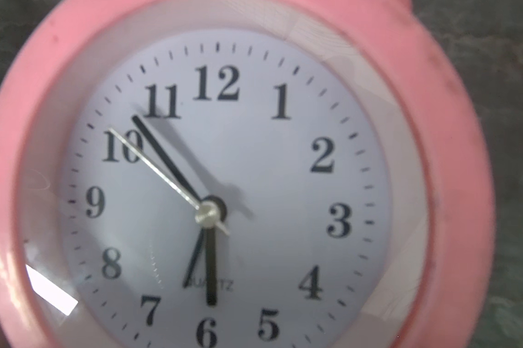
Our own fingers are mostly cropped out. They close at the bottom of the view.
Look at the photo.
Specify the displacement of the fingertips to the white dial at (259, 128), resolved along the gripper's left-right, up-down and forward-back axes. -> 0.4 in right / 2.5 in up / 0.1 in forward
